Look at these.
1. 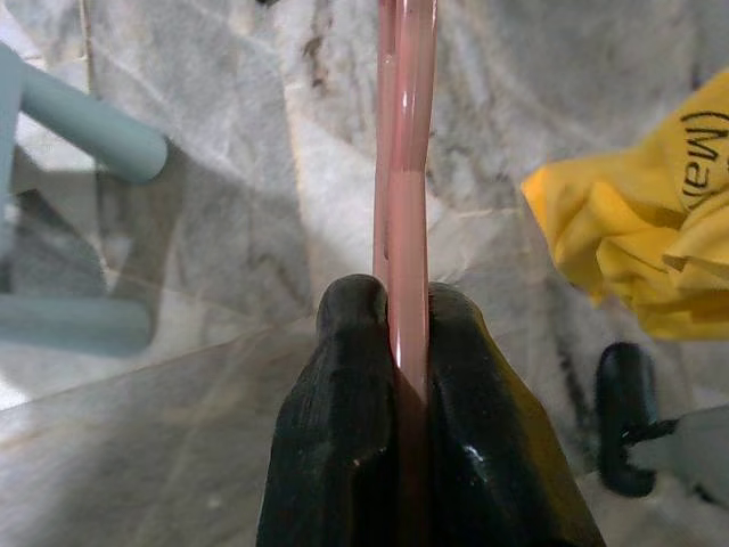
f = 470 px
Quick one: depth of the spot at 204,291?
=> 27.7 in
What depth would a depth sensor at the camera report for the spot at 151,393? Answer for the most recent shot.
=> 27.2 in
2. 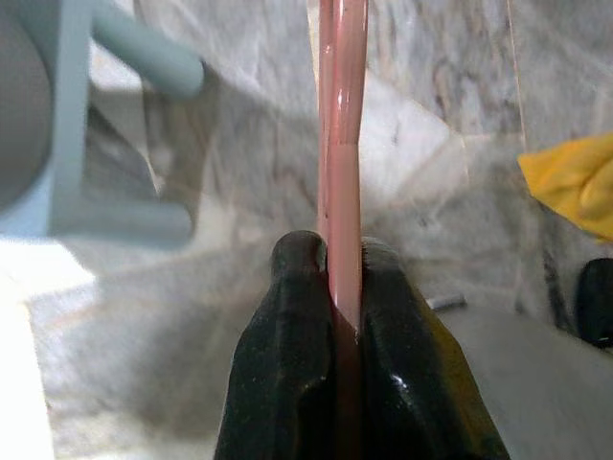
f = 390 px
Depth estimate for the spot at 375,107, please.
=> 25.8 in
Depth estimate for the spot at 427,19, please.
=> 25.3 in
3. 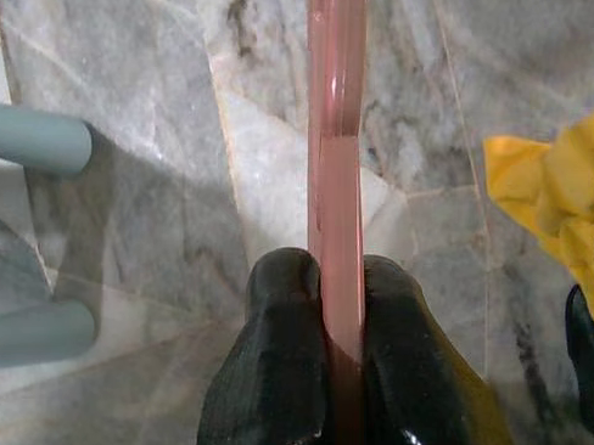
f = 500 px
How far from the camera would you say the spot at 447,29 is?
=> 26.6 in
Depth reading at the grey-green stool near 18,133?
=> 24.1 in
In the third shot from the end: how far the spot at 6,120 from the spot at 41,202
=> 12.5 in
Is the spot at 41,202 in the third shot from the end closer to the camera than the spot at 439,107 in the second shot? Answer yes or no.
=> No
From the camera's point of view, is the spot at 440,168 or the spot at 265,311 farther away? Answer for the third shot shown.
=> The spot at 440,168
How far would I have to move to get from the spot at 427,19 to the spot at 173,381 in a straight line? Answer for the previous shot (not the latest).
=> 31.1 in
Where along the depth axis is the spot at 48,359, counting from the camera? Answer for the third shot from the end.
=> 27.9 in
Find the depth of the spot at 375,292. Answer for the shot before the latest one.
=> 2.7 in
